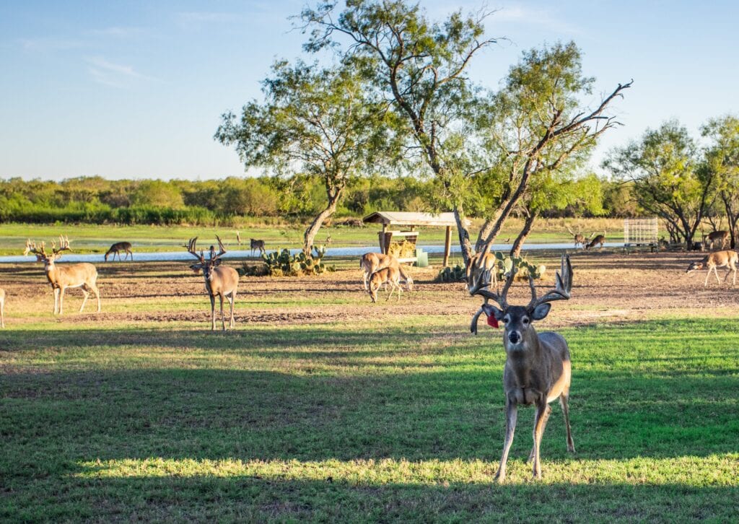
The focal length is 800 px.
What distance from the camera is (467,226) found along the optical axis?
32.9m

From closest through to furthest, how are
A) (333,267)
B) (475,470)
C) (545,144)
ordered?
(475,470) → (545,144) → (333,267)

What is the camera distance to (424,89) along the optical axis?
3061 centimetres

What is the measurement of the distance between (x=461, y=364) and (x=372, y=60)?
2041 centimetres

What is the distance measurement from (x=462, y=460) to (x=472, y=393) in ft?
10.8

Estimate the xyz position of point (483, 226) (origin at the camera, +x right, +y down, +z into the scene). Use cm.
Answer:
(452, -142, 3173)

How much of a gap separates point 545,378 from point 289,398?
14.5ft

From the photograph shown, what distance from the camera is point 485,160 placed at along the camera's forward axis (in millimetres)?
31422

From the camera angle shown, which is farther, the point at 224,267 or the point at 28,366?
the point at 224,267

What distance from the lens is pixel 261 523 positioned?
600cm

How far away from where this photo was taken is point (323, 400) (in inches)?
417

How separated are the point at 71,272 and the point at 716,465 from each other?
19.5 metres

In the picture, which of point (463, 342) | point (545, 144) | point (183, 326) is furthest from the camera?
point (545, 144)

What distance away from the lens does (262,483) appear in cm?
700

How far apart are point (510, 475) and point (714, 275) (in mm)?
27288

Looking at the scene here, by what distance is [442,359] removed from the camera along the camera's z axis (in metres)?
13.7

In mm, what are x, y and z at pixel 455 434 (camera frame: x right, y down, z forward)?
(946, 1889, 8750)

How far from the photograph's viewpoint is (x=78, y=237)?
226 feet

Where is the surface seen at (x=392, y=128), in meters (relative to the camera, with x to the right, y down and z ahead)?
(0.91, -5.31, 31.77)

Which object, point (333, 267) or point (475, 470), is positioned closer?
point (475, 470)

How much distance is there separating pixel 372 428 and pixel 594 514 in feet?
11.0

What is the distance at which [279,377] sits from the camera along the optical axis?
40.0 feet
